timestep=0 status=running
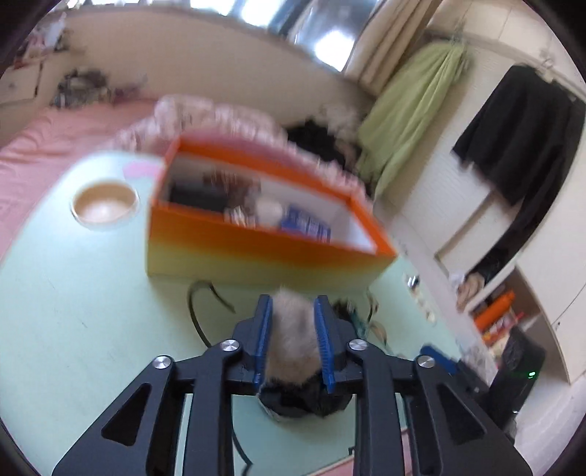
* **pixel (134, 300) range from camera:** 132 millimeters.
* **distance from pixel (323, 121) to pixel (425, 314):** 1278 millimeters.
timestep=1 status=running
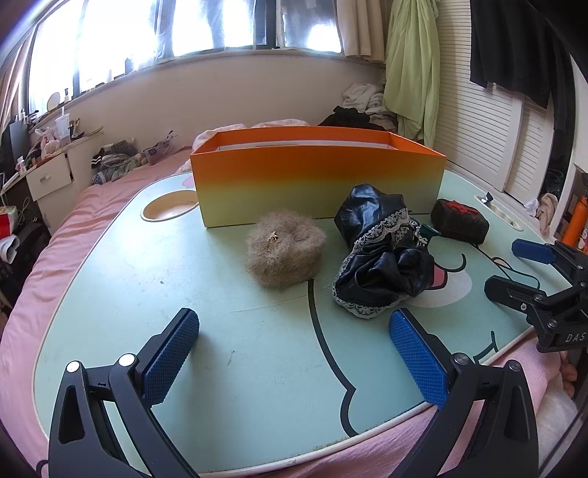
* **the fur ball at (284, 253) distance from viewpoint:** 122 millimeters.
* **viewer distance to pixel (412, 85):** 813 millimeters.
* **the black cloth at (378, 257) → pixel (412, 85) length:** 1216 millimeters.
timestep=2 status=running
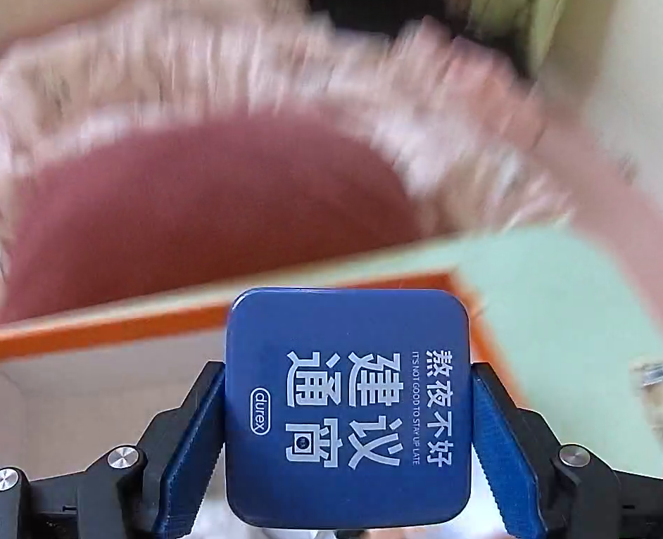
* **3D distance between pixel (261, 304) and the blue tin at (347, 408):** 33 millimeters.
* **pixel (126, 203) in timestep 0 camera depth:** 190 millimeters.
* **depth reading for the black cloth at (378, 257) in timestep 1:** 118 millimeters.
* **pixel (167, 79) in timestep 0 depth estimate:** 821 millimeters.
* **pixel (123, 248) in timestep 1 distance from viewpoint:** 172 millimeters.
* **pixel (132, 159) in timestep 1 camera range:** 969 millimeters.
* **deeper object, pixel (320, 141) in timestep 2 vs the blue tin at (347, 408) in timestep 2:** Pixel (320, 141) in timestep 2.
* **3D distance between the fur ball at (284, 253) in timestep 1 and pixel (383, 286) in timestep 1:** 57 millimeters.
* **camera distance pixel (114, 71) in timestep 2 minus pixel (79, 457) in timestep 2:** 295 millimeters.
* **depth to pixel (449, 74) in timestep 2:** 588 millimeters.
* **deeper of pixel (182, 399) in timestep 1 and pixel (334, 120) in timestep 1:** Pixel (334, 120) in timestep 1.
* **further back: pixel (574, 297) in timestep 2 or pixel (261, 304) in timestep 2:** Pixel (574, 297) in timestep 2.
